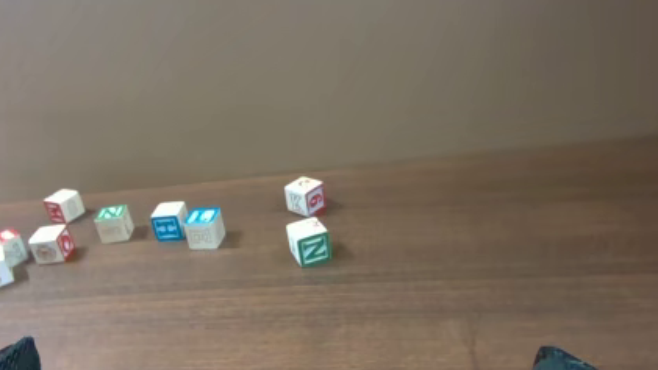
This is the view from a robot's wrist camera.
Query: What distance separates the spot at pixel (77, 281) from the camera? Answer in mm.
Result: 471
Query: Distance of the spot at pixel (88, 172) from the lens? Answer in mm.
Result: 656
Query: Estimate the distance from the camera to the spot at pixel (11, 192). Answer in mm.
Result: 670
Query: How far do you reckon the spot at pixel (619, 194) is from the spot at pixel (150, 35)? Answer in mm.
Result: 526
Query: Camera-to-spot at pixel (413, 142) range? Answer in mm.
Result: 634
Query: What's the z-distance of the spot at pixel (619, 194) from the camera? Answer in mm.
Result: 512
